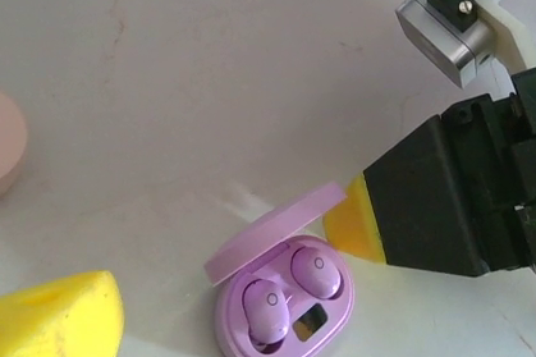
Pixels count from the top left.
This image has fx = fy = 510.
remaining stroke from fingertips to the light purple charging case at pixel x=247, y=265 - 2.9 inches.
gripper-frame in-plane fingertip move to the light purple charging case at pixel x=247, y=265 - Left: 1.2 inches; down: 2.4 inches.
